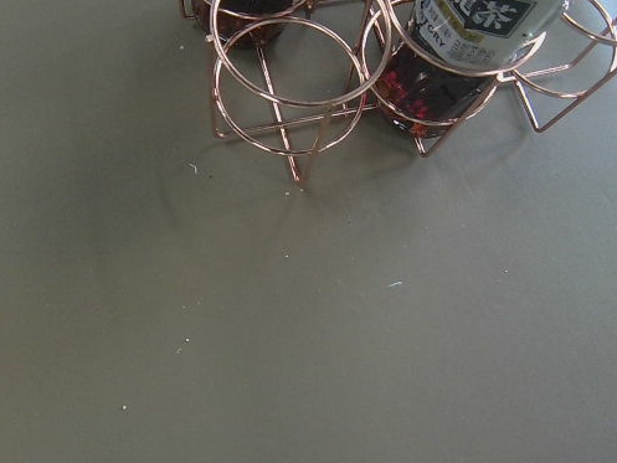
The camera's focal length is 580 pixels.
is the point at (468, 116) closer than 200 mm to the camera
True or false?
false

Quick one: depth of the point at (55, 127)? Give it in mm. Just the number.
361

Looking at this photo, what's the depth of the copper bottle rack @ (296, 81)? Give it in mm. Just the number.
392

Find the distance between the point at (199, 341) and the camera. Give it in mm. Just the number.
342

